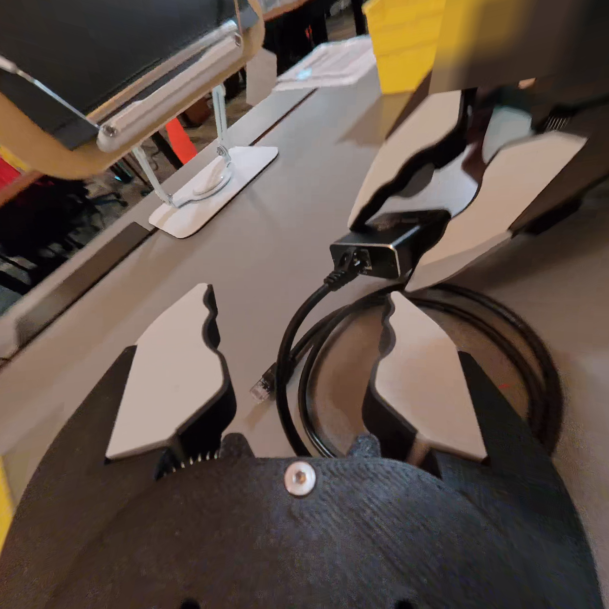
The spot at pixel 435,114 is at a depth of 0.142 m.
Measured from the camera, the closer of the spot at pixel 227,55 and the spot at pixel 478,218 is the spot at pixel 478,218.
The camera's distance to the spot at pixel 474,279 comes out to 0.185 m.
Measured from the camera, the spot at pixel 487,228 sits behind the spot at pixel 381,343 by 0.022 m.
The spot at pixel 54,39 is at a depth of 0.237 m.
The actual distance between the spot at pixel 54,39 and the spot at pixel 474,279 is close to 0.425 m.
